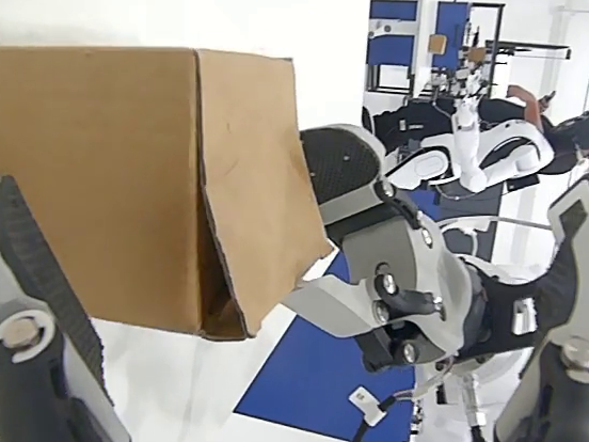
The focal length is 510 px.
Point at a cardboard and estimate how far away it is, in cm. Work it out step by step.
Position in the image: (157, 167)
Opposite edges: (140, 324), (146, 49)
Size in the image = sqrt((146 - 140)^2 + (324 - 49)^2) = 275 px
Actual size ≈ 8.1 cm
Depth = focal length * actual size / size in the image = 510 * 8.1 / 275 = 15.0 cm
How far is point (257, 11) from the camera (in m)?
0.362
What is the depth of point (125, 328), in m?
0.256
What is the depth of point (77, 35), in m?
0.198
